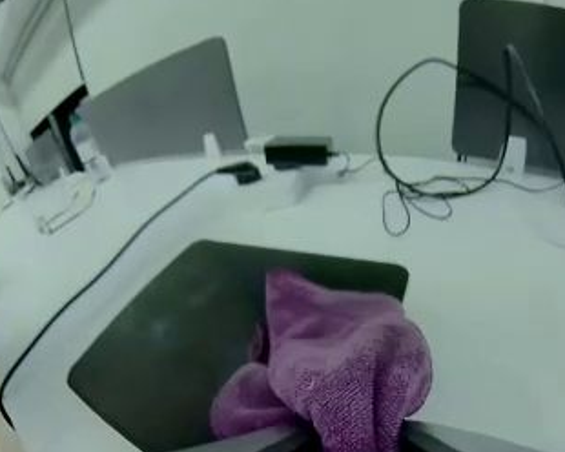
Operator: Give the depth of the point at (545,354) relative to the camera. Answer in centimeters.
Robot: 11.8 centimeters
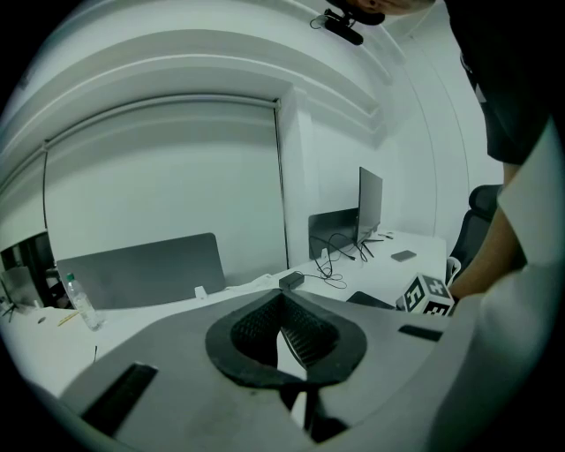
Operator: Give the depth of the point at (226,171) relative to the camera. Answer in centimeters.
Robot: 68.7 centimeters
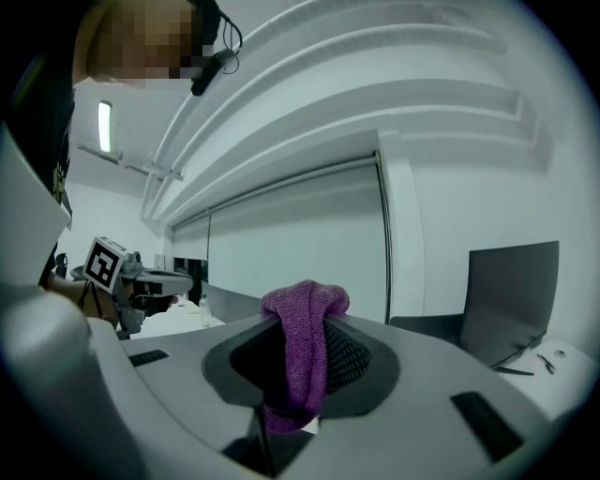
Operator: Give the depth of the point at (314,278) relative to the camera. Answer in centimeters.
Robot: 84.3 centimeters
